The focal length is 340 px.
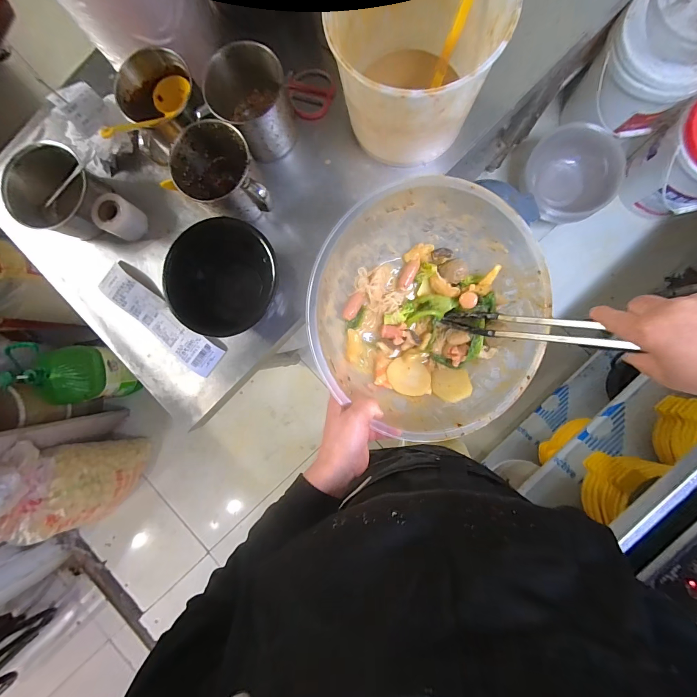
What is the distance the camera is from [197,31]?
50.5cm

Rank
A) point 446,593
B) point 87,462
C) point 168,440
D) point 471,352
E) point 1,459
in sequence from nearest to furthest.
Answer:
point 446,593 → point 471,352 → point 1,459 → point 87,462 → point 168,440

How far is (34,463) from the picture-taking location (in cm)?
101.4

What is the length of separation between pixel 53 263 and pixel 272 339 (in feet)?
1.340

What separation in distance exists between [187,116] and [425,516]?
23.27 inches

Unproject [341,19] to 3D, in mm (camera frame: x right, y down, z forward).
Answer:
(-9, -407, 419)

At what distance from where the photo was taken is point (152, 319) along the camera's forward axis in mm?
575

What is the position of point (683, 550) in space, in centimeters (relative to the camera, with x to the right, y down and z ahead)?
(47.0, 28.4, 47.4)

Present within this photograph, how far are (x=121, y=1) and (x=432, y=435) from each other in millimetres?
650

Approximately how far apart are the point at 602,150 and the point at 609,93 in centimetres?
14.8

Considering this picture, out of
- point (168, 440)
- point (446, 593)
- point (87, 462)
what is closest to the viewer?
point (446, 593)

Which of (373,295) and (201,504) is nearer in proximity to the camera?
(373,295)

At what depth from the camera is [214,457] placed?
137.0 centimetres

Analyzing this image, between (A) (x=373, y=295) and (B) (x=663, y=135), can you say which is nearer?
(A) (x=373, y=295)

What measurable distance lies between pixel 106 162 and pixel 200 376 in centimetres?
38.7

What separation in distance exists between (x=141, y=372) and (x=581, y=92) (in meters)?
1.570

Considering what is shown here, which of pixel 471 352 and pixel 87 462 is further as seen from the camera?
pixel 87 462

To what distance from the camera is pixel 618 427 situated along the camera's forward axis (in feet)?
2.703

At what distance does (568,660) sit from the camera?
0.174m

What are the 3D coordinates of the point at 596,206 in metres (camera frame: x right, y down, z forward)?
(0.854, -0.488, 1.164)

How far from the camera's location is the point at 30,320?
124.6 cm

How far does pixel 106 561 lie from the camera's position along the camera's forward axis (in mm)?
1422

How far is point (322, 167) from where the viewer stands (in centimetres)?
56.3
